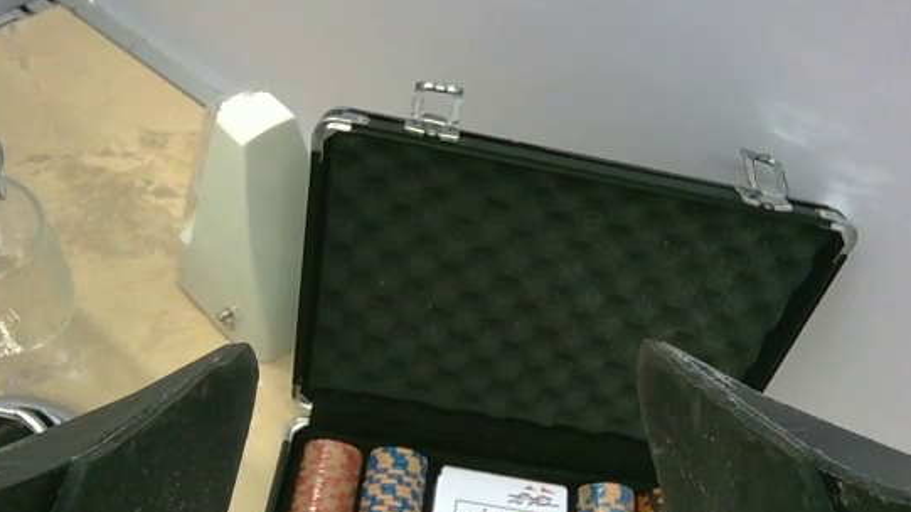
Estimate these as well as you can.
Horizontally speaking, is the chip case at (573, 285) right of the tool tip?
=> Yes
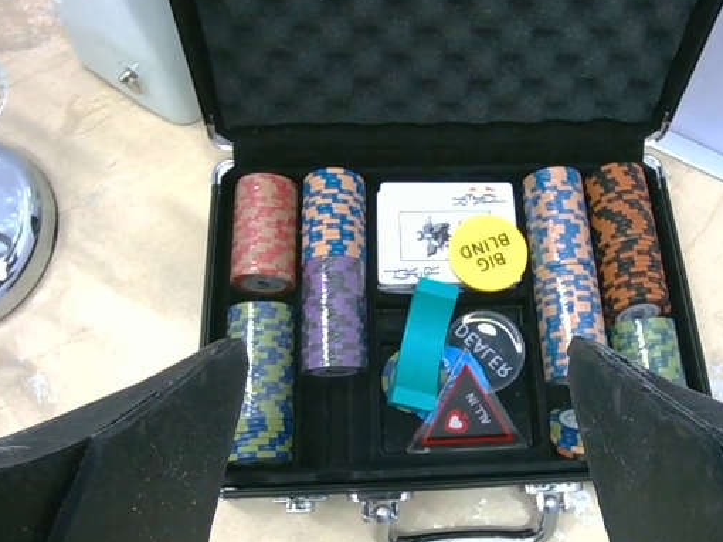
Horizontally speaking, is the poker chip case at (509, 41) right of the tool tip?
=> Yes
